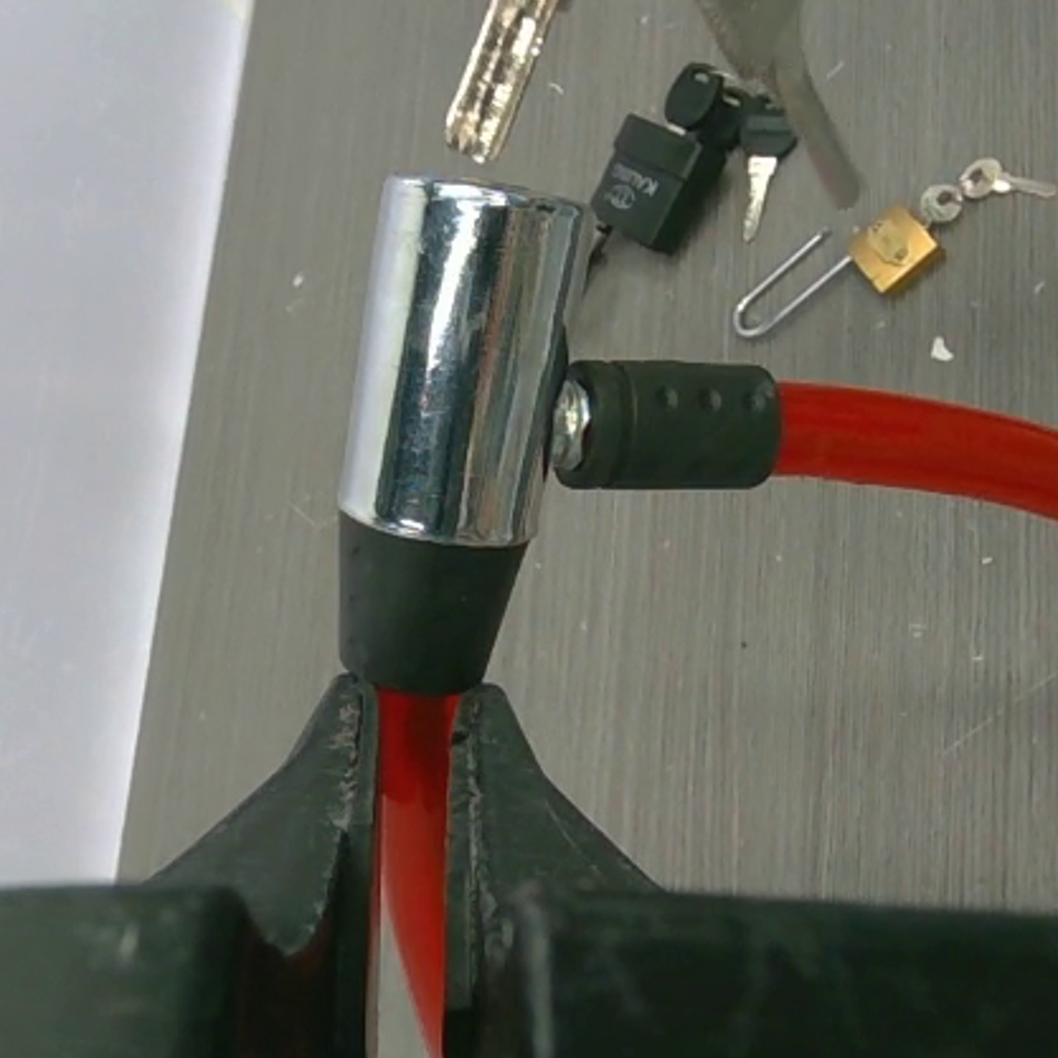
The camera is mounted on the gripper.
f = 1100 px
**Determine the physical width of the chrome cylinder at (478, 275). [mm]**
23

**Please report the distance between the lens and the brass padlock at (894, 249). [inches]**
16.4

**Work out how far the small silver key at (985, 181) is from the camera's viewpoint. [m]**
0.407

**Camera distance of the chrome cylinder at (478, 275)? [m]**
0.118

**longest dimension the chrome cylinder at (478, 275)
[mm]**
39

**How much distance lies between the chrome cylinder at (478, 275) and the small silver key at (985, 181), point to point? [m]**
0.373

